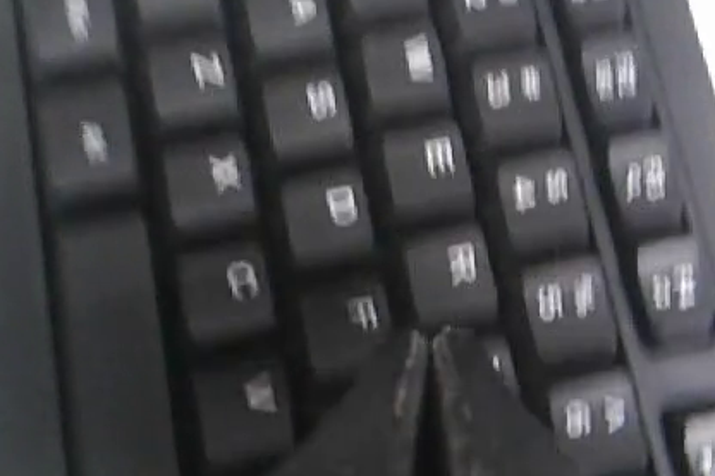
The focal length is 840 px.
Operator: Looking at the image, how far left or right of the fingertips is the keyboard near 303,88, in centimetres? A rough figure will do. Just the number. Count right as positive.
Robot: -2
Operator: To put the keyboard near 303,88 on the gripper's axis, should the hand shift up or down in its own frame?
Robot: up
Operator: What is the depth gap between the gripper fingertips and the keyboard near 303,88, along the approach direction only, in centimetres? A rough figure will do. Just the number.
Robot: 5
